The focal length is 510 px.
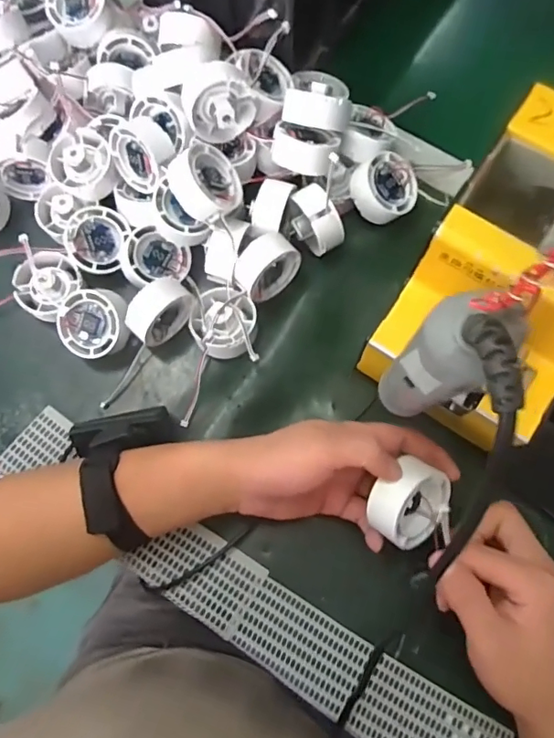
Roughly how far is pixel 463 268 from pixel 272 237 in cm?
15.9

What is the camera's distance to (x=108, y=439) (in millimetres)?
372

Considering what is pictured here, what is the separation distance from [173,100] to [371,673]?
46.0 centimetres

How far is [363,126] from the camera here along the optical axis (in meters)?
0.44

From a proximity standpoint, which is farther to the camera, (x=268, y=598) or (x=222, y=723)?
(x=268, y=598)

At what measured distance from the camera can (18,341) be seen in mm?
429

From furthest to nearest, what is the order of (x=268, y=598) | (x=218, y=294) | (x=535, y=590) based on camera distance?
(x=218, y=294), (x=268, y=598), (x=535, y=590)

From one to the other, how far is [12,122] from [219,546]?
38.5 centimetres

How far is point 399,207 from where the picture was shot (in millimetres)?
433

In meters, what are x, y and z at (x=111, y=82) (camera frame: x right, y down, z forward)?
(-0.146, -0.252, 0.451)

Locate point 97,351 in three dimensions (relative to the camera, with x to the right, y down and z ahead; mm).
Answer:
(-145, -14, 413)

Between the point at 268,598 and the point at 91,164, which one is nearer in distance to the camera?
the point at 268,598

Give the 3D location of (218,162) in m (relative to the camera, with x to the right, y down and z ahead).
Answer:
(-0.045, -0.160, 0.395)

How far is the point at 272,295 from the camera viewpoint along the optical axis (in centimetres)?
43.8

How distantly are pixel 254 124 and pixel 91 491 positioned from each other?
0.32 meters

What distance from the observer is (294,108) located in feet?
1.36

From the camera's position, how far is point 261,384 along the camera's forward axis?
1.386 feet

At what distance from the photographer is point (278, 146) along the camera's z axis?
16.45 inches

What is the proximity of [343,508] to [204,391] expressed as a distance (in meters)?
0.14

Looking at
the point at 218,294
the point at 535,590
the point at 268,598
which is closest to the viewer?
the point at 535,590

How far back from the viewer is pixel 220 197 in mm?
389

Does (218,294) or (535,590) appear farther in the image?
(218,294)

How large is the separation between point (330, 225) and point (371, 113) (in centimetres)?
13.0
